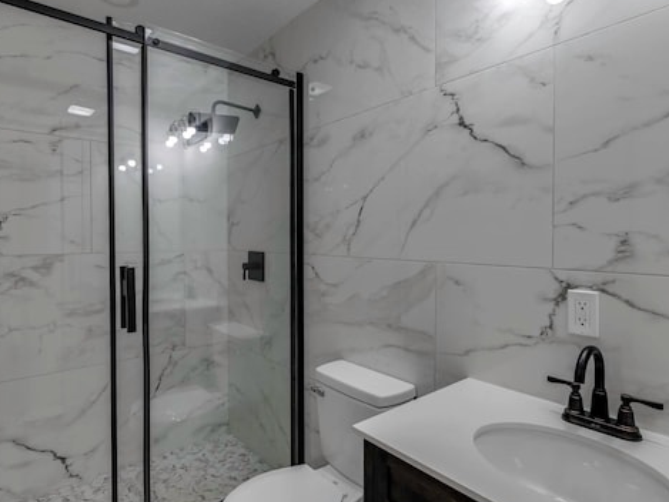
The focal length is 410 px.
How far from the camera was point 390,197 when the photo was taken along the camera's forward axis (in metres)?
1.60

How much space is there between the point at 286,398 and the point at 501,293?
50.9 inches

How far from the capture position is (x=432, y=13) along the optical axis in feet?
4.78

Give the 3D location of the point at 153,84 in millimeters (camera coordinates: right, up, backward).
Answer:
(-720, 660, -1626)

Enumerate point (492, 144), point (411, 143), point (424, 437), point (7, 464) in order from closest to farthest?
point (424, 437), point (492, 144), point (411, 143), point (7, 464)

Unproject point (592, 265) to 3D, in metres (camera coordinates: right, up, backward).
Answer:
(0.68, -0.04, -1.08)

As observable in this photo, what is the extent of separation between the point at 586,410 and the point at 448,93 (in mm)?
1048

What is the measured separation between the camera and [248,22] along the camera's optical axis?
6.98 feet

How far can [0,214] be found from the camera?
1905 millimetres

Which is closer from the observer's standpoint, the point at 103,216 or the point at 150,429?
the point at 150,429

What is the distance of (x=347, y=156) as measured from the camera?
5.88 ft

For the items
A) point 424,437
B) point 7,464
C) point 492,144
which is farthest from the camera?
point 7,464

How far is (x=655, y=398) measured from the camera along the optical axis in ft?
3.21

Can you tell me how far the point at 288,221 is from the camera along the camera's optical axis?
2.05 meters

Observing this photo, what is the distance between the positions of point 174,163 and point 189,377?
101cm

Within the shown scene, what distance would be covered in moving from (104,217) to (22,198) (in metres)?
0.36

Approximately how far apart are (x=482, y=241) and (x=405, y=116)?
566 mm

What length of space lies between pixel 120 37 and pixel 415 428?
166cm

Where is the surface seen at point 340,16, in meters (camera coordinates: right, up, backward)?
(0.03, 1.06, -1.85)

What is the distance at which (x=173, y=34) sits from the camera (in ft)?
5.34

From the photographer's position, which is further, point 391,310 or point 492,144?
point 391,310

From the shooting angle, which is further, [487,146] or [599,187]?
[487,146]

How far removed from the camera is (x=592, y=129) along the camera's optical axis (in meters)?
1.07
